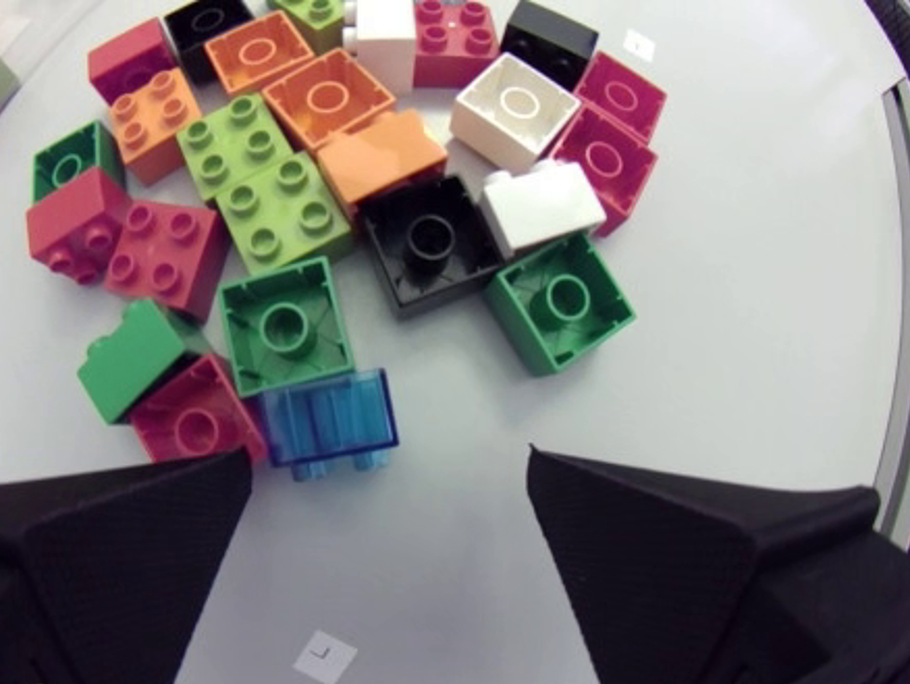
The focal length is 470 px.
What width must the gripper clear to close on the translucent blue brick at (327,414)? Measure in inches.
Maybe 0.8in.
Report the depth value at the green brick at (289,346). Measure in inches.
About 4.7in from the camera.
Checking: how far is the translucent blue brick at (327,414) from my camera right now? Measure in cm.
Around 11.1cm.
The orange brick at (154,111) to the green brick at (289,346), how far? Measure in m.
roughly 0.101m
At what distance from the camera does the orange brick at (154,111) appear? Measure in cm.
Maybe 13.8cm.
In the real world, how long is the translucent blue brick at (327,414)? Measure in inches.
Around 1.2in long.
